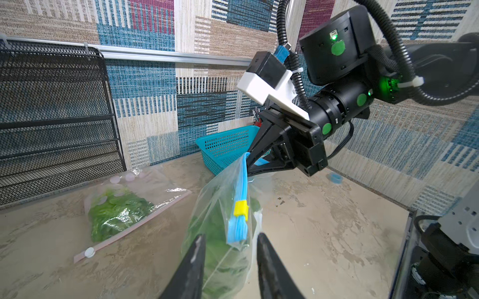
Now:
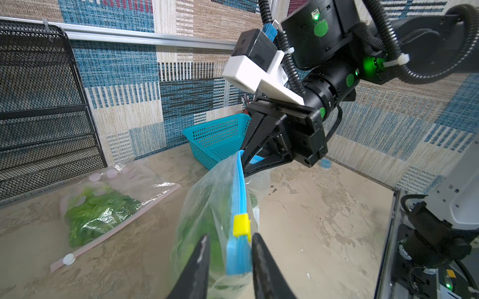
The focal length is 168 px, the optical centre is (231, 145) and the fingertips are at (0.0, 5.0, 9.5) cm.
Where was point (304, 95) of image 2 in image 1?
[310, 110]
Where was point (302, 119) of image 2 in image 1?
[304, 132]
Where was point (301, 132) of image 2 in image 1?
[302, 144]
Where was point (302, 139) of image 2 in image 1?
[303, 151]
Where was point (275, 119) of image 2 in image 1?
[280, 129]
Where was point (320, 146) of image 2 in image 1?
[319, 159]
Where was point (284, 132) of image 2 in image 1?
[287, 141]
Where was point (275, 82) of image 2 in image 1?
[282, 97]
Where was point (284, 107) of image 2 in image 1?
[291, 118]
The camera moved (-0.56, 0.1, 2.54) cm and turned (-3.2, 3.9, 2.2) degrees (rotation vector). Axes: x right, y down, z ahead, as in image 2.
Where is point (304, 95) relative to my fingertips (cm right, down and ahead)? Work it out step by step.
Same point in image 1: (310, 110)
Lens distortion: small
With the camera's turn undone = (310, 110) rotated by (3.2, -3.9, -2.2) degrees = (296, 98)
Parallax in x = 296 - 304 = -8 px, too small to triangulate
Depth ≈ 18.8 cm
Right of the camera ≈ 8.1 cm
Down from the camera ≈ -5.3 cm
Offset = (right, down, depth) - fingertips = (8.1, -5.3, 18.8) - (0.0, 5.0, 9.5) = (8.1, -10.3, 9.3) cm
Between the fingers? no
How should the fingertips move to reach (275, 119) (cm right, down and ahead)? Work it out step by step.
Same point in image 1: (280, 129)
Lens distortion: small
With the camera's turn undone = (280, 129) rotated by (3.2, -3.9, -2.2) degrees = (267, 118)
Parallax in x = 267 - 275 = -8 px, too small to triangulate
Depth ≈ 18.5 cm
Right of the camera ≈ 4.8 cm
Down from the camera ≈ -2.6 cm
Offset = (right, down, depth) - fingertips = (4.8, -2.6, 18.5) - (0.0, 5.0, 9.5) = (4.8, -7.6, 9.0) cm
Between the fingers? no
